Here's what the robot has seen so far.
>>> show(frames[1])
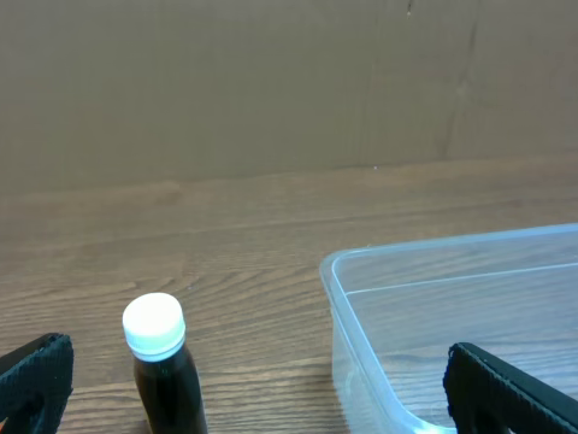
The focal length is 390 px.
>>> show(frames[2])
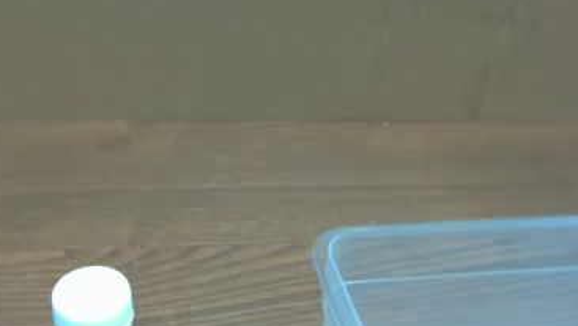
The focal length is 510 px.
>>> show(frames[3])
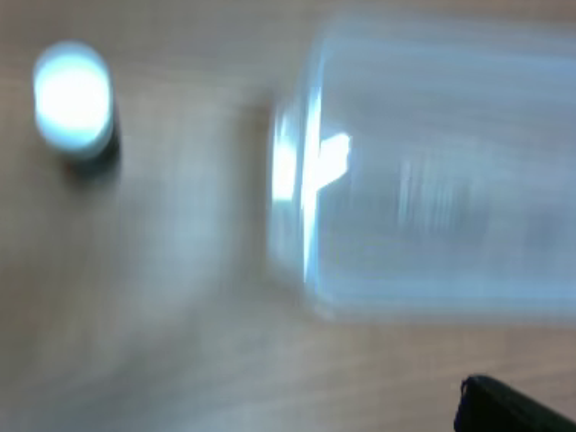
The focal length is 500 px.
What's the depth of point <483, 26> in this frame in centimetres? 36.8 cm
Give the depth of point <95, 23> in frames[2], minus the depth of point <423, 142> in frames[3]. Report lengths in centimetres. 18.1 cm
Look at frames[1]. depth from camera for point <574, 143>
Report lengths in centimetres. 69.4 cm
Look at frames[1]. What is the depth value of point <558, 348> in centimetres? 31.9 cm
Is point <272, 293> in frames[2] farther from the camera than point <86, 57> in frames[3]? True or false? true
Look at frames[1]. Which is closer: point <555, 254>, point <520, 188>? point <555, 254>
